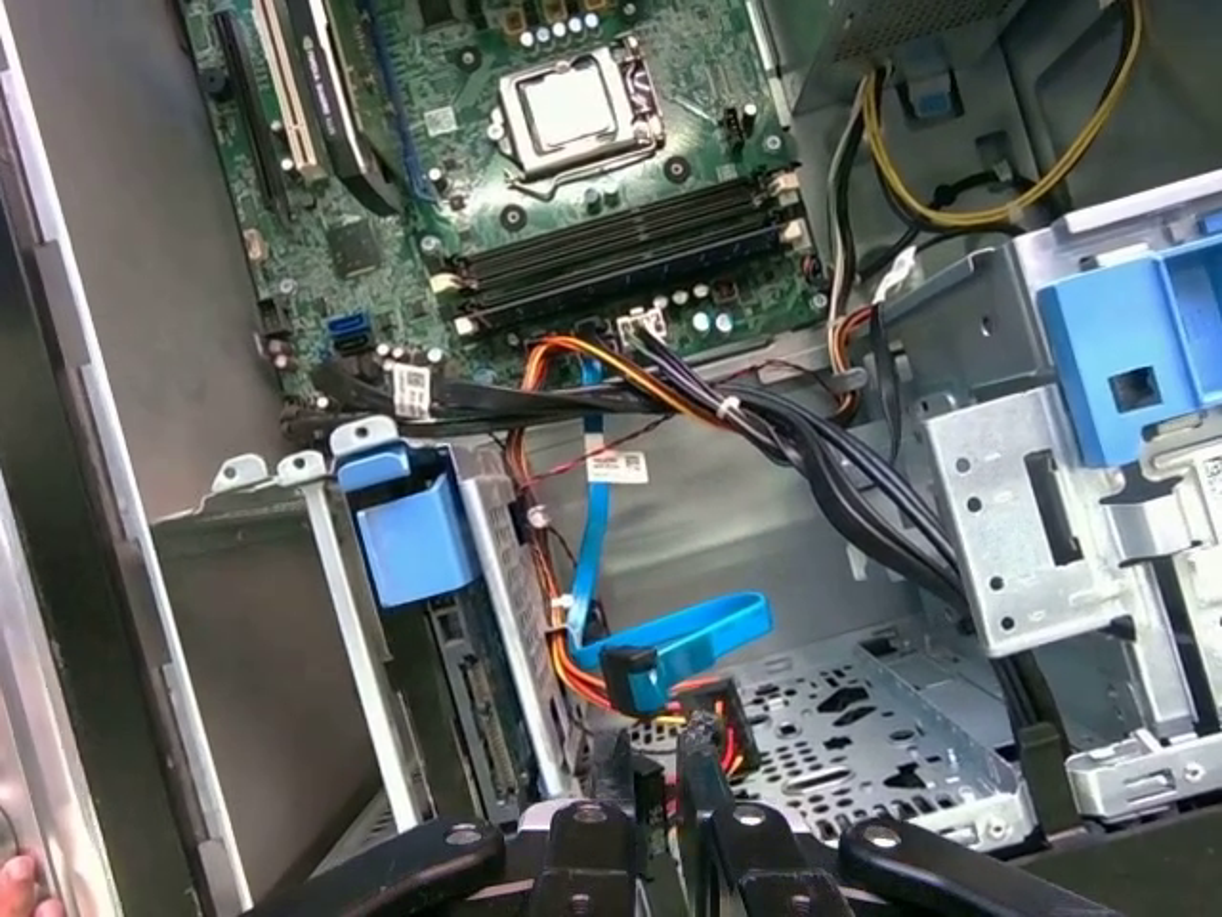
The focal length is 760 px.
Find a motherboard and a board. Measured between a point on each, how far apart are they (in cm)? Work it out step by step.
Motherboard: pixel (468, 180), depth ≈ 33.5 cm
Board: pixel (426, 85), depth ≈ 33.7 cm
Gap across the image ≈ 4.8 cm
Depth gap = 33.7 − 33.5 = 0.2 cm
Total distance = √(gap across the image² + depth gap²) = √(4.8² + 0.2²) = 4.8 cm
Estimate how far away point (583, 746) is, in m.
0.24
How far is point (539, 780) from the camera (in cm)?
20.5
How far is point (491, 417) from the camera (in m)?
0.27
